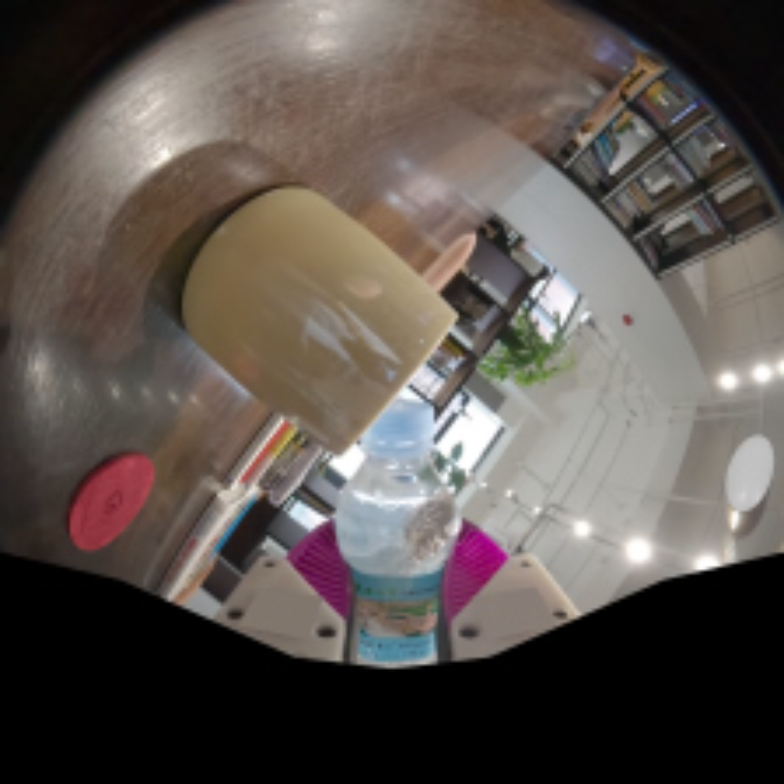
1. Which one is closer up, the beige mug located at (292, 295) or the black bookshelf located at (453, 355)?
the beige mug
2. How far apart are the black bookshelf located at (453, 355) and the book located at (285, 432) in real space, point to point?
139.8 centimeters
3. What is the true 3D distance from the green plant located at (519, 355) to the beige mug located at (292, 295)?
188.4 centimeters
